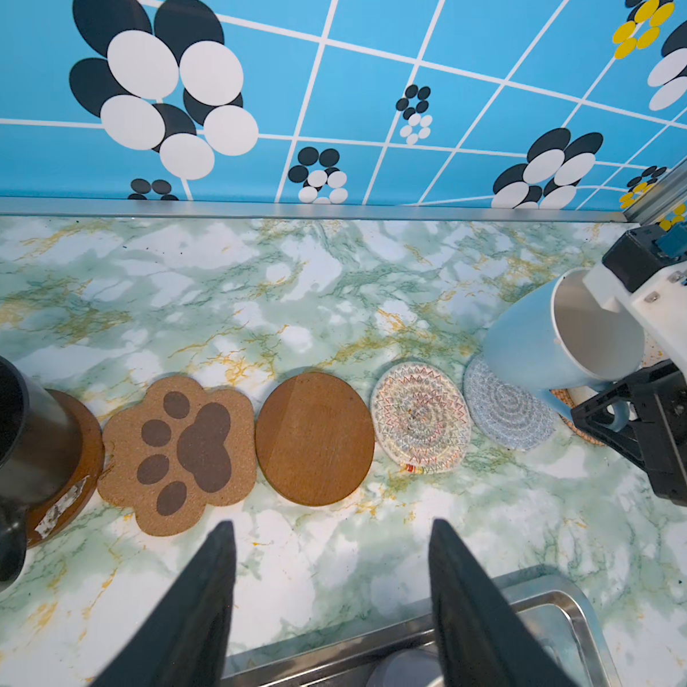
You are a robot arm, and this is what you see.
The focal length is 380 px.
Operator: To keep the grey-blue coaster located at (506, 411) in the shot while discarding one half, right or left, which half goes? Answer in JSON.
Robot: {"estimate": "left"}
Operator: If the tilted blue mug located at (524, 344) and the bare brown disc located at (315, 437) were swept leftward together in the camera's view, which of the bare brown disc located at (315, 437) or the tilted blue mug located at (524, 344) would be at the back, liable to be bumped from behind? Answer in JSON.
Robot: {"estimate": "the tilted blue mug"}
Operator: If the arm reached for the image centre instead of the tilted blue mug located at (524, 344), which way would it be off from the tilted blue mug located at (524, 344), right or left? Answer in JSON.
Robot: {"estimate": "left"}
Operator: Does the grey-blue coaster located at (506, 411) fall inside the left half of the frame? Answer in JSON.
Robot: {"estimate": "no"}
